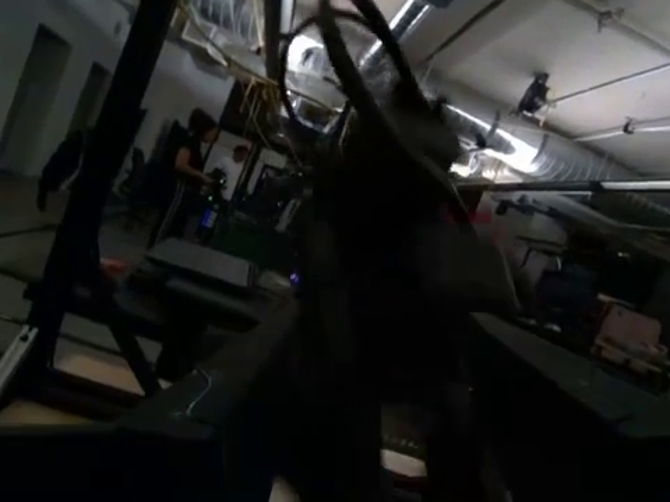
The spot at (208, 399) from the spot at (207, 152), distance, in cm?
539.3 cm
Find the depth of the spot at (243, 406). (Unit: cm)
6.8 cm
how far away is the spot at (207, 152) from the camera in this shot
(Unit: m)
5.138 m
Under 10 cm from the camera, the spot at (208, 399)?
yes
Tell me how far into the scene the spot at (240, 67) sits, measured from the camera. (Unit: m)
5.321 m
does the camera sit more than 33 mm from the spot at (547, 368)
yes
